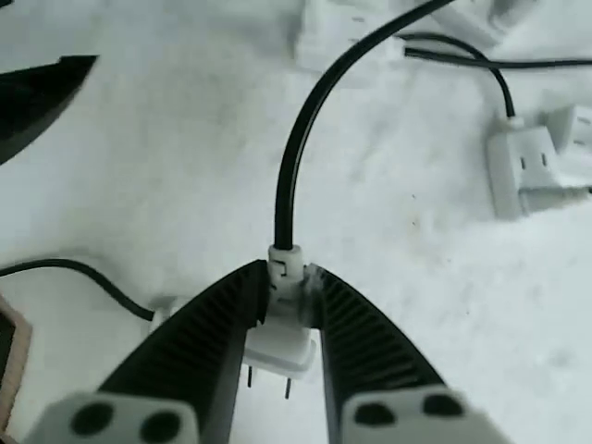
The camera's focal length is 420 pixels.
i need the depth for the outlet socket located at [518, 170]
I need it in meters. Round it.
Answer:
0.22
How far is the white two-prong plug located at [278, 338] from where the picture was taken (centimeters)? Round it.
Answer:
13
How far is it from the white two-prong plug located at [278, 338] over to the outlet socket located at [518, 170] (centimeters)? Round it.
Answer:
16
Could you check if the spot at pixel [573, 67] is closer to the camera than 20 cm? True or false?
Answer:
false
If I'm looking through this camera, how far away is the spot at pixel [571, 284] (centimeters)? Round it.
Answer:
24
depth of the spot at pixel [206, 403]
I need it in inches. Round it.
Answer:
3
